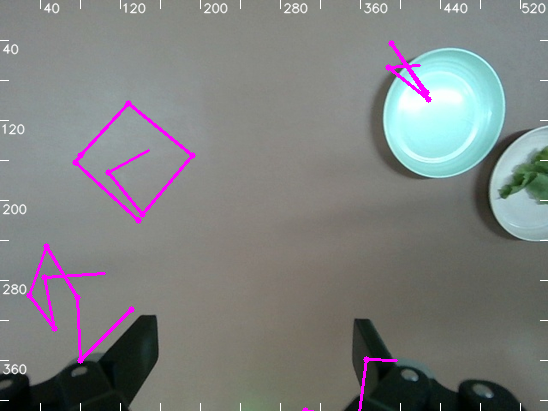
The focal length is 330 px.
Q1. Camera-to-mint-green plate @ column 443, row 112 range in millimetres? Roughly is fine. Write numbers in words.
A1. five hundred forty-two millimetres

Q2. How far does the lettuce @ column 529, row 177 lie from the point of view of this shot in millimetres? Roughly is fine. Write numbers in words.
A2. five hundred fifty-two millimetres

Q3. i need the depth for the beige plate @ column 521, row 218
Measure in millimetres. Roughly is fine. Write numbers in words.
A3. five hundred eighty-six millimetres

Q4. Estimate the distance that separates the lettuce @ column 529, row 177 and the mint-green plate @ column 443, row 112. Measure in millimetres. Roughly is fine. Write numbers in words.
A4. one hundred eighty-four millimetres

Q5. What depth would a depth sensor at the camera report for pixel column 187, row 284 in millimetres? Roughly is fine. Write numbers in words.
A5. five hundred seventy-nine millimetres

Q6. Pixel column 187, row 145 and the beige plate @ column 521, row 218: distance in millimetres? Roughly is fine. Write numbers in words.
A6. five hundred ninety-three millimetres

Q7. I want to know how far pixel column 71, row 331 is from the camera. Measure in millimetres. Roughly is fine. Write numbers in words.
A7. five hundred eighty-four millimetres

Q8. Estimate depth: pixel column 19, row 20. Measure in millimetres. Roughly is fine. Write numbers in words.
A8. four hundred seventy-eight millimetres

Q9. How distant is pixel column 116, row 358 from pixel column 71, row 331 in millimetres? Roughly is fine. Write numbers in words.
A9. five hundred eighty-two millimetres

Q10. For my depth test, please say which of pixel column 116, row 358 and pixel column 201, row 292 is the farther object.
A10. pixel column 201, row 292

